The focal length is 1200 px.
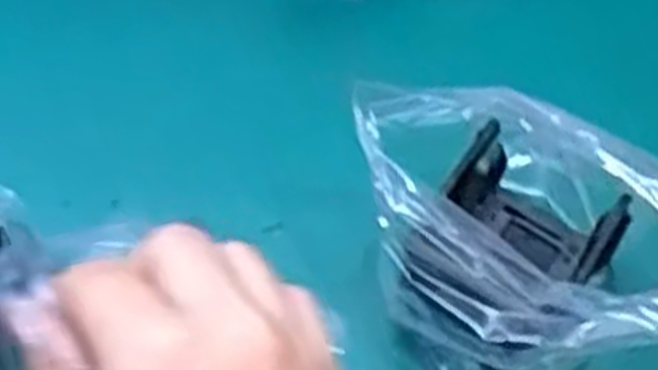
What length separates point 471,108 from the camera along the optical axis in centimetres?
38.4

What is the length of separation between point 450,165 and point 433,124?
0.067 feet

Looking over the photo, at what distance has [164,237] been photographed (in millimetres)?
336

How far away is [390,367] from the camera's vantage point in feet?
1.436

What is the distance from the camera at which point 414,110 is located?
382 millimetres

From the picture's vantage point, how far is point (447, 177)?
40.2 centimetres

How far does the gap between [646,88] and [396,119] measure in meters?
0.162

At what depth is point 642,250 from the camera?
0.446 metres

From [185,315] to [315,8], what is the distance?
249 mm

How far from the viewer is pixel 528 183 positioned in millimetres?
483

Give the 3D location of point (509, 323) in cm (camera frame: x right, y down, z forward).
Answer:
(5.6, 4.3, 37.5)

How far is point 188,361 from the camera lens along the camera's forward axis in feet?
0.946

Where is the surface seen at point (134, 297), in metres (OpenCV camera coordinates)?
(-0.052, 0.030, 0.318)

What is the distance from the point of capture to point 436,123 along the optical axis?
0.386 metres

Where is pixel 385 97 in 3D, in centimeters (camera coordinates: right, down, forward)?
(1.8, -2.8, 37.8)
